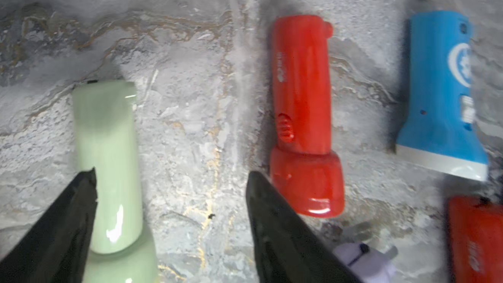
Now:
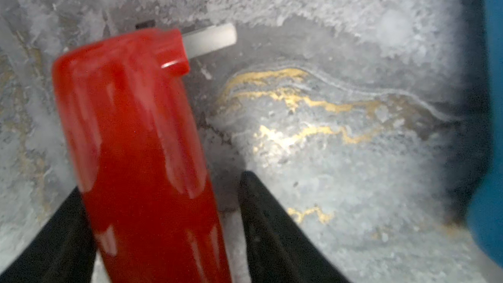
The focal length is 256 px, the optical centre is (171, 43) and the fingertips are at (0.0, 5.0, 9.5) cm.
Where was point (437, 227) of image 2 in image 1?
[383, 149]
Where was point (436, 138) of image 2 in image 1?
[388, 108]
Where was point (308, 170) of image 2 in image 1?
[341, 108]
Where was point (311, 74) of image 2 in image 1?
[349, 65]
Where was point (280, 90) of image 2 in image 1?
[337, 68]
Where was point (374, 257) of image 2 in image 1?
[359, 158]
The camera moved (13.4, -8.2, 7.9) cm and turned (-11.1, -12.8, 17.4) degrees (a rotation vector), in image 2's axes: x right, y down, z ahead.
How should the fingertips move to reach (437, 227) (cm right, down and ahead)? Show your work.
Same point in image 1: (383, 149)
Lens distortion: small
Corrected for the turn = (383, 149) rotated by (11.1, 12.8, -17.4) degrees = (512, 24)
Shift in y = 24 - 227 = -203 px
Pixels from centre = 24 - 43 = -19 px
Depth = (focal length * move down - pixels from centre * move ahead) / shift = (256 * (-8.2) - (-19) * 7.9) / (-203) = (-2099.2 - (-150.1)) / (-203) = -1949.1 / (-203) = 9.6 cm
Right of the camera ~ 10.0 cm
Down from the camera ~ 6.5 cm
Offset = (right, down, depth) - fingertips = (10.0, 6.5, 9.6) - (0.0, 5.0, 9.5) = (10.0, 1.5, 0.1) cm
Between the fingers? no
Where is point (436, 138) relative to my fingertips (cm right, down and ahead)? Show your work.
Same point in image 1: (388, 108)
Lens distortion: small
Corrected for the turn = (388, 108) rotated by (11.1, 12.8, -17.4) degrees = (514, -27)
Shift in y = -27 - 138 = -165 px
Pixels from centre = -27 - 43 = -70 px
Depth = (focal length * move down - pixels from centre * move ahead) / shift = (256 * (-8.2) - (-70) * 7.9) / (-165) = (-2099.2 - (-553)) / (-165) = -1546.2 / (-165) = 9.4 cm
Right of the camera ~ 9.8 cm
Down from the camera ~ 3.3 cm
Offset = (right, down, depth) - fingertips = (9.8, 3.3, 9.4) - (0.0, 5.0, 9.5) = (9.8, -1.7, -0.1) cm
Between the fingers? no
